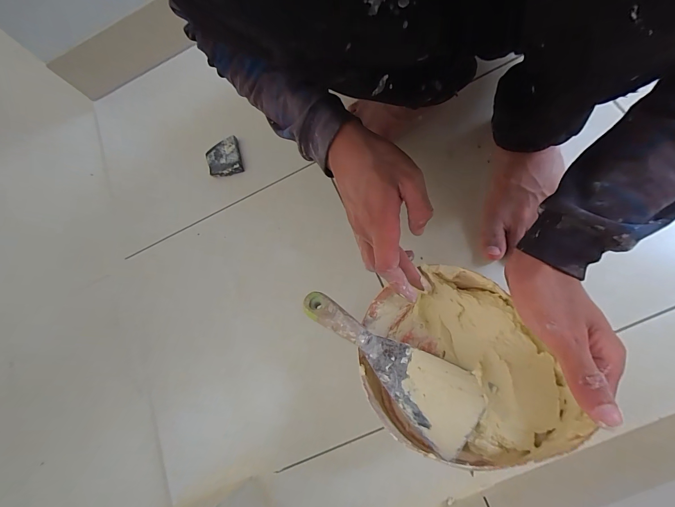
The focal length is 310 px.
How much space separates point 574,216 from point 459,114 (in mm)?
298

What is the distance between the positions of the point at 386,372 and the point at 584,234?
196 mm

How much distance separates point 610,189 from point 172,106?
0.855m

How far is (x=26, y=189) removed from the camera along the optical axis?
556mm

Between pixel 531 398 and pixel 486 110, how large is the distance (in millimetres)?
384

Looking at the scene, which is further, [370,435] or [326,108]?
[370,435]

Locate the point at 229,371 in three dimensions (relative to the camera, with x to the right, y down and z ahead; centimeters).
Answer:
(-15.9, 17.3, 46.0)

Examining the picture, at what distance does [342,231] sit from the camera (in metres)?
0.503

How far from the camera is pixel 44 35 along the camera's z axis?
54.2 cm

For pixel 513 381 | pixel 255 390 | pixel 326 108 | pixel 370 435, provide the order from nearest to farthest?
pixel 513 381
pixel 326 108
pixel 370 435
pixel 255 390

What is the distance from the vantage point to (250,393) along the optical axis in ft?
1.462

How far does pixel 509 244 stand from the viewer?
0.412 metres

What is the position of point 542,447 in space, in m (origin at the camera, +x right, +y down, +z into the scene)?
(0.153, 0.145, 0.234)

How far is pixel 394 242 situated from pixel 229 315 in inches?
12.70

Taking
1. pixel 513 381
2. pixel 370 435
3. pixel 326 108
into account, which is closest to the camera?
pixel 513 381

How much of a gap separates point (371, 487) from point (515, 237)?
1.187 feet

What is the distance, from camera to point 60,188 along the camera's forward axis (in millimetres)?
678

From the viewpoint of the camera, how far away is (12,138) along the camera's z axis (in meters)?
0.560

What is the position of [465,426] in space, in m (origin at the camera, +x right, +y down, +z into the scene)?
(0.104, 0.141, 0.256)

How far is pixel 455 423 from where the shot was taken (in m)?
0.258

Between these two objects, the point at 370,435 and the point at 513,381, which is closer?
the point at 513,381

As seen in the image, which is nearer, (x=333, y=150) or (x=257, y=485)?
(x=333, y=150)

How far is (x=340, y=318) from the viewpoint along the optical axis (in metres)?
0.334
